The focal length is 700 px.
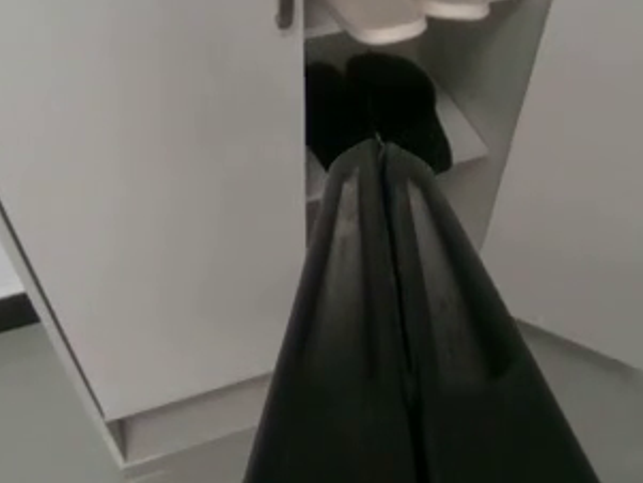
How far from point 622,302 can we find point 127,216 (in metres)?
0.563

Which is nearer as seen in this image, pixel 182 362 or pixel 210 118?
pixel 210 118

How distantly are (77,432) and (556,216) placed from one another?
681mm

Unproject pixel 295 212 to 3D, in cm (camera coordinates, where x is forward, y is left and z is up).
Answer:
(65.9, 2.5, 2.8)

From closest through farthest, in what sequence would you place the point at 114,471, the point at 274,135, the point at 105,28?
the point at 105,28
the point at 274,135
the point at 114,471

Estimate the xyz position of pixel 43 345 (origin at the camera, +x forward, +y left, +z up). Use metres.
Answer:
(1.039, 0.409, -0.151)

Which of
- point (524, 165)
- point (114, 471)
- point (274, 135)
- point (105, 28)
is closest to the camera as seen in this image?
point (105, 28)

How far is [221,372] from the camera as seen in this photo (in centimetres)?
82.9

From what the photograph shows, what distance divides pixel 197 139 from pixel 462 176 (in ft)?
1.434

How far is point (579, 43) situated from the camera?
23.89 inches

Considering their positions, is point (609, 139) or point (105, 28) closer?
point (105, 28)

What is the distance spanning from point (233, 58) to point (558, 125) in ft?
1.119

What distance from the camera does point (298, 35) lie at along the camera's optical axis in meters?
0.506

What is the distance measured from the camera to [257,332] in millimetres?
797

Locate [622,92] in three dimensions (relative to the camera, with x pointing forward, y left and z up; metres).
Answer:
(0.623, -0.271, 0.134)

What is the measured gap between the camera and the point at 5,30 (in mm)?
420

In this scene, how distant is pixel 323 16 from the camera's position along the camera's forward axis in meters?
0.593

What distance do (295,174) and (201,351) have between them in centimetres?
26.6

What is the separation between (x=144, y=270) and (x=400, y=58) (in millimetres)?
418

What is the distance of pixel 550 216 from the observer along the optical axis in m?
0.765

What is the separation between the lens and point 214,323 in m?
0.750

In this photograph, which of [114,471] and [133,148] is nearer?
[133,148]

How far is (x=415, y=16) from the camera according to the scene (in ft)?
1.903
